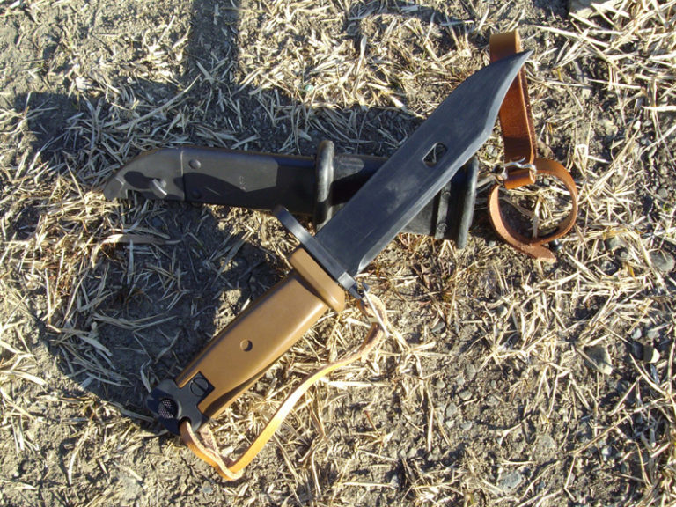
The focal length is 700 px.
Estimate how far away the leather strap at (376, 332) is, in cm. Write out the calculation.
Edge pixels: (190, 451), (386, 314)
Real span ~ 12.2 cm
Apparent span = sqrt((386 - 190)**2 + (451 - 314)**2) = 239 px
Depth = focal length * real span / apparent span = 700 * 12.2 / 239 = 35.7 cm
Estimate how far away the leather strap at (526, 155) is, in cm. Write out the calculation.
Edge pixels: (516, 30), (516, 250)
Real span ~ 12.0 cm
Apparent span = 250 - 30 = 220 px
Depth = focal length * real span / apparent span = 700 * 12.0 / 220 = 38.2 cm
